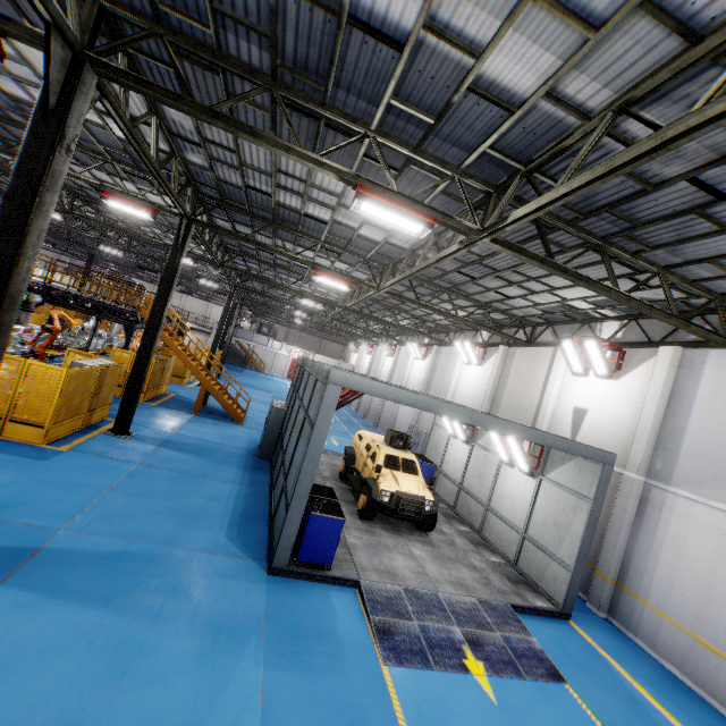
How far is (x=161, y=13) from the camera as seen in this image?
5797 millimetres

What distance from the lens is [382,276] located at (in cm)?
1491

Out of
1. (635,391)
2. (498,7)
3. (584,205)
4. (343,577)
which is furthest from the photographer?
(635,391)

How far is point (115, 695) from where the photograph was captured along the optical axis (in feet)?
14.5

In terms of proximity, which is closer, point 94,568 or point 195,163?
point 94,568

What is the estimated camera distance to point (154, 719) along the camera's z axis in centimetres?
429

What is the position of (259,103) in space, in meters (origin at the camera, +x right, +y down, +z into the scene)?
(-2.08, -5.20, 7.29)

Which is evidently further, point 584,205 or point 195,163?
point 195,163

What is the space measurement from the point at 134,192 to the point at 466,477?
733 inches

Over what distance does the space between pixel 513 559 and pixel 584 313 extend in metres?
9.10

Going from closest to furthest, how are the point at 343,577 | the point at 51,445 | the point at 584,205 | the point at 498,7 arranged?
the point at 498,7, the point at 584,205, the point at 343,577, the point at 51,445

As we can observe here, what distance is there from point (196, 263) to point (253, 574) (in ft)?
57.2

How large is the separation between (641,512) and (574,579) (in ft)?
9.27

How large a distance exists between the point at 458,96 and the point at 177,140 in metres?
8.01

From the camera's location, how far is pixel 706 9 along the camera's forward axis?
3.69 metres

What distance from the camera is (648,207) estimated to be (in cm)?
683

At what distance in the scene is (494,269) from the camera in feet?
39.1

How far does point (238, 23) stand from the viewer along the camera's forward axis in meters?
5.46

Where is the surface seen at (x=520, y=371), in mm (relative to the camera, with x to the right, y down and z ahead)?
(7304, 396, 16875)

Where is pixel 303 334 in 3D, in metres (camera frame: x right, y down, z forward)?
(-9.74, -4.73, 59.34)

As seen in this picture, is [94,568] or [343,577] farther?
[343,577]

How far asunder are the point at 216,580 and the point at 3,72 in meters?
13.1

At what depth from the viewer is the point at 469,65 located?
5.08 m
